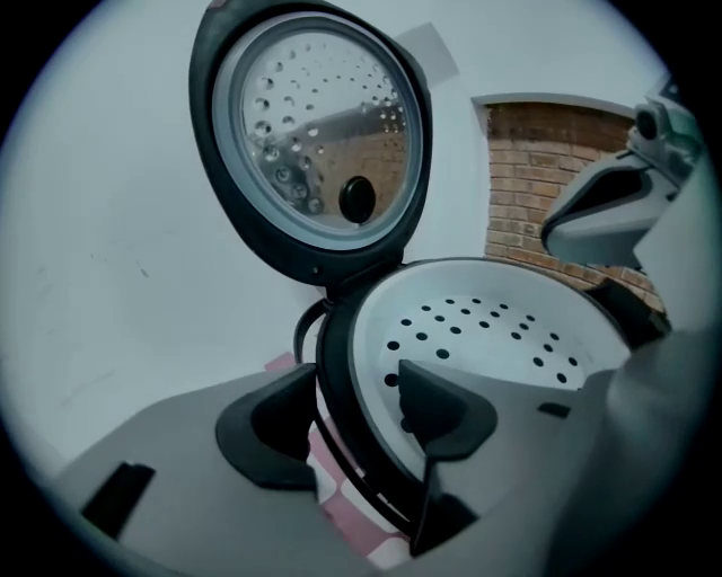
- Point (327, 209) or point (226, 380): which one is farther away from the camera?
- Point (226, 380)
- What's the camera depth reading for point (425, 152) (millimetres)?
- 185 millimeters
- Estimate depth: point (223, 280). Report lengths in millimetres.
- 226 millimeters
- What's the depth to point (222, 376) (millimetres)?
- 250 millimeters
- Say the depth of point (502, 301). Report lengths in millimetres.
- 149 millimeters
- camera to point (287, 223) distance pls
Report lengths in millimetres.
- 111 millimeters
